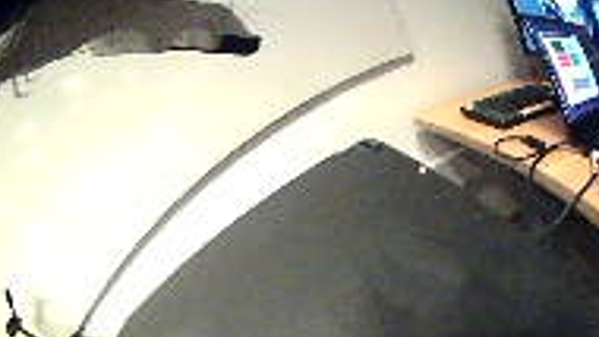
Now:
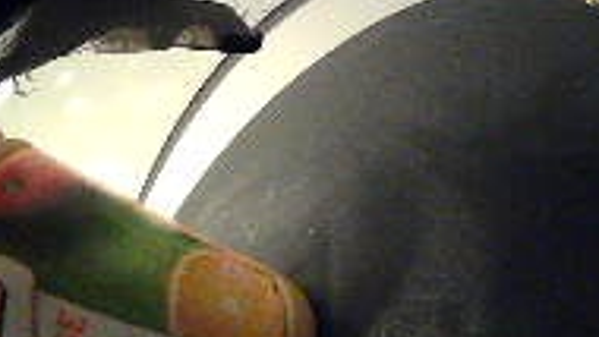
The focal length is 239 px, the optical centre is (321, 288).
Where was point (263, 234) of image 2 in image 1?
out of view
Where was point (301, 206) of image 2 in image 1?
out of view
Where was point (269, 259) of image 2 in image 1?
out of view
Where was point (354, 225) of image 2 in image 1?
out of view
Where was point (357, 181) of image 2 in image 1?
out of view
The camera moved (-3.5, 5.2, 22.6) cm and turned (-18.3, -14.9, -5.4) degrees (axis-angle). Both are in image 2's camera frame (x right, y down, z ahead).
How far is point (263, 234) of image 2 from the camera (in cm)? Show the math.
Match in image 1: out of view, so can't triangulate
Depth by eye ≈ 16.9 cm
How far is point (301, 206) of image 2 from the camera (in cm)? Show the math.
Match in image 1: out of view, so can't triangulate
Depth by eye ≈ 15.1 cm
